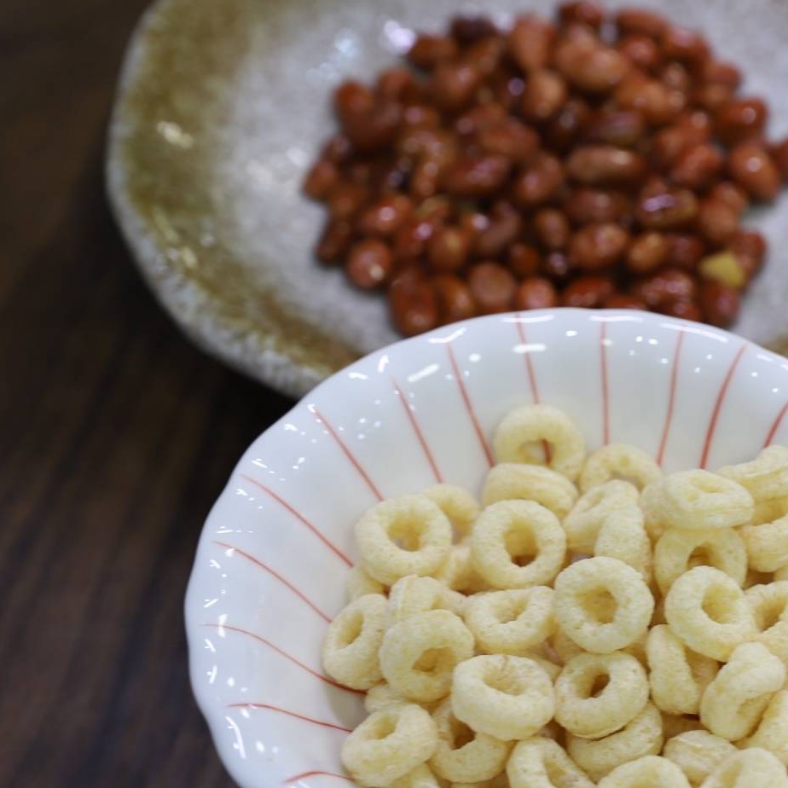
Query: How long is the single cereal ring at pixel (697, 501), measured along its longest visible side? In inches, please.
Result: About 0.7 in
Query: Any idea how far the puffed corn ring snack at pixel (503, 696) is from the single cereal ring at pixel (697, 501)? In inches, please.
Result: About 1.8 in
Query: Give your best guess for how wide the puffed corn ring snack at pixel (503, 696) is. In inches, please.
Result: About 0.7 in
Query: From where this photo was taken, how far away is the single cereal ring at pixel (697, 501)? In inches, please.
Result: About 11.3 in
